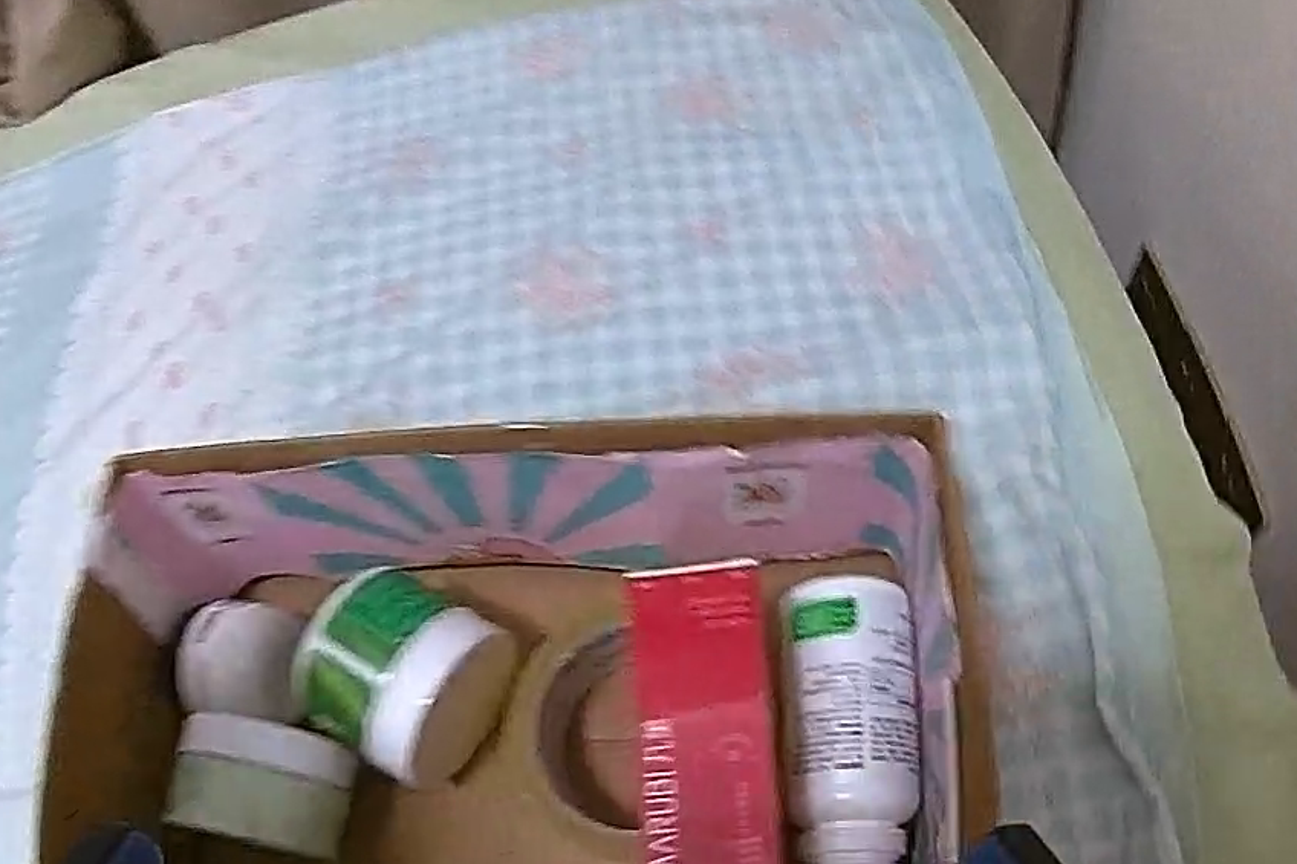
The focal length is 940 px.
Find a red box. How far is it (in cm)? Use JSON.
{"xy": [710, 808], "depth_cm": 25.5}
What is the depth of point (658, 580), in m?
0.288
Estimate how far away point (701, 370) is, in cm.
41.3
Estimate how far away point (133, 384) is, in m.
0.490
